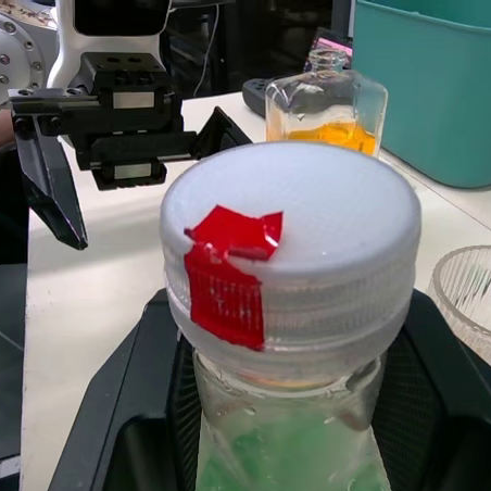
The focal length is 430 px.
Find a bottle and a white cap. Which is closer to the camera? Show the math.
Bottle: at (328, 103), depth ≈ 34.4 cm
White cap: at (324, 200), depth ≈ 6.1 cm
Compare the depths: 6.1 < 34.4
Answer: white cap
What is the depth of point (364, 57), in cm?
48.9
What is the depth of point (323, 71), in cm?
33.5
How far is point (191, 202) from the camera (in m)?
0.06
